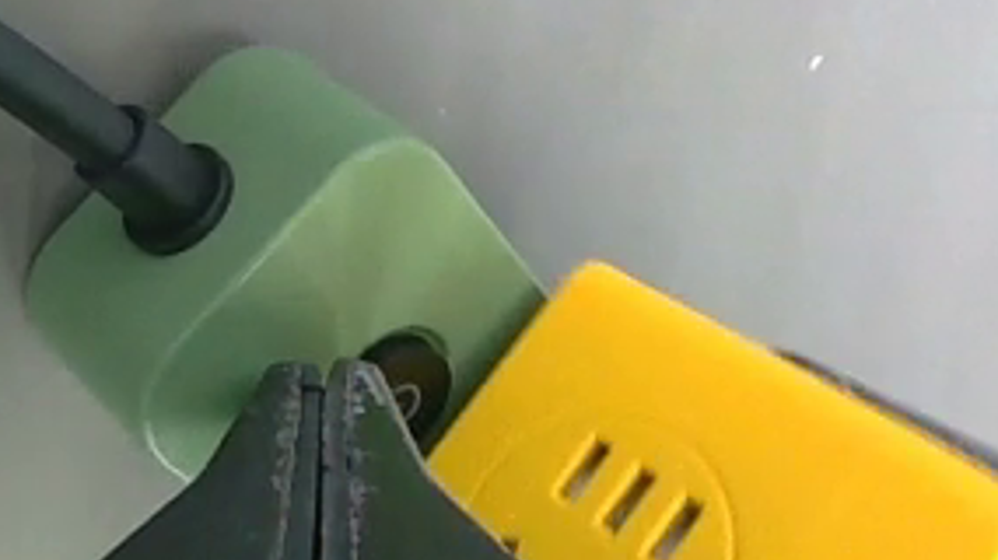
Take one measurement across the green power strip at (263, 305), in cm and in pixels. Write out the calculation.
Physical span ≈ 4.3 cm
Opposite edges: (136, 437), (422, 143)
Apparent span = √((422 − 136)² + (437 − 143)²) = 410 px
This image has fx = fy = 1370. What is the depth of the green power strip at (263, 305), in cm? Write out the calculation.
Depth = focal length × physical span / apparent span = 1370 × 4.3 / 410 = 14.4 cm
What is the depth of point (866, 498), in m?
0.132
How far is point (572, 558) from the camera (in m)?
0.144
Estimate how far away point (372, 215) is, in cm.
14.8
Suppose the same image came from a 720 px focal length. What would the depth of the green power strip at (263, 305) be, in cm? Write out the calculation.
Depth = focal length × physical span / apparent span = 720 × 4.3 / 410 = 7.6 cm
